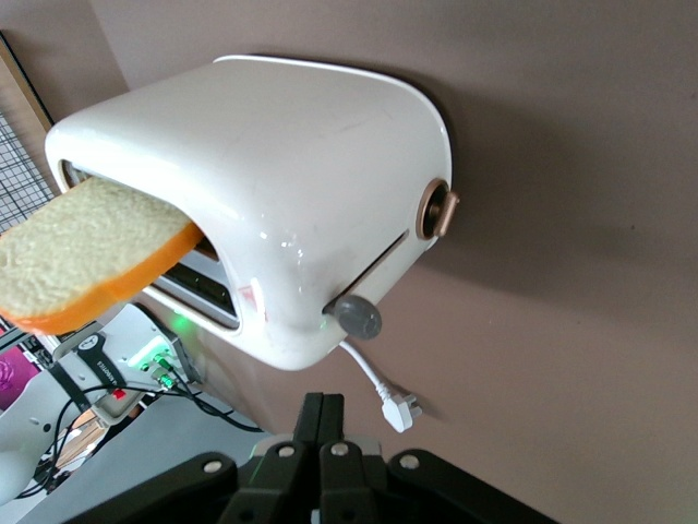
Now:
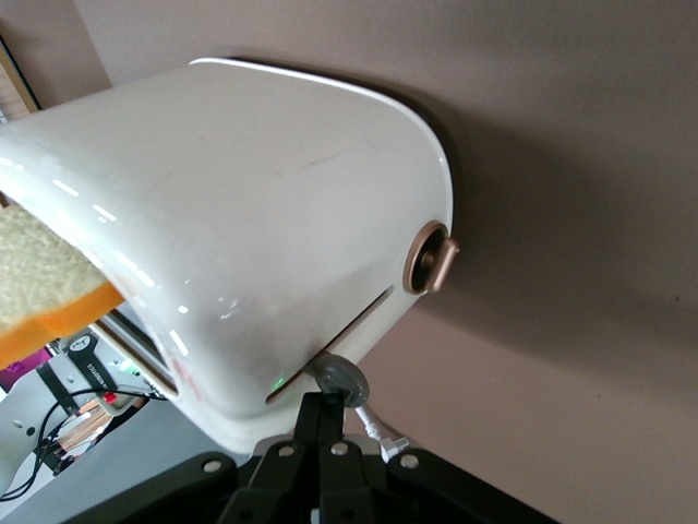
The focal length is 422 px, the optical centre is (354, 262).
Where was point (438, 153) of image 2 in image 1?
[439, 123]
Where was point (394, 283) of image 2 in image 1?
[409, 228]
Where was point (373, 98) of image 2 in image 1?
[383, 81]
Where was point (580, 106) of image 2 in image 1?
[549, 78]
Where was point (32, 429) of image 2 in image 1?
[48, 426]
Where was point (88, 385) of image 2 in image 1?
[99, 382]
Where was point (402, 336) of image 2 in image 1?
[409, 295]
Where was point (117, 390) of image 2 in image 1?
[126, 386]
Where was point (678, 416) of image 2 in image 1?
[641, 329]
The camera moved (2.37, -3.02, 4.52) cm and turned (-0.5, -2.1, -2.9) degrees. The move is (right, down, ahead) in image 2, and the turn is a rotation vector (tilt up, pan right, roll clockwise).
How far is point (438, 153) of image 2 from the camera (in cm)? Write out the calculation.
In image 1: (439, 123)
Lens distortion: small
Corrected for the turn = (439, 123) rotated by (0.5, 2.1, 2.9) degrees = (463, 123)
Disparity in y = 123 - 153 = -30 px
Pixels from centre = 123 - 262 = -139 px
Depth = (focal length · move down - pixels from centre · move ahead) / disparity = (422 · (-3.02) - (-139) · 4.52) / (-30) = (-1274.44 - (-628.28)) / (-30) = -646.16 / (-30) = 21.5 cm
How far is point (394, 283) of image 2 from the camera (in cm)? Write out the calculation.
In image 1: (409, 228)
Lens distortion: small
Corrected for the turn = (409, 228) rotated by (0.5, 2.1, 2.9) degrees = (427, 227)
Disparity in y = 227 - 283 = -56 px
Pixels from centre = 227 - 262 = -35 px
Depth = (focal length · move down - pixels from centre · move ahead) / disparity = (422 · (-3.02) - (-35) · 4.52) / (-56) = (-1274.44 - (-158.2)) / (-56) = -1116.24 / (-56) = 19.9 cm
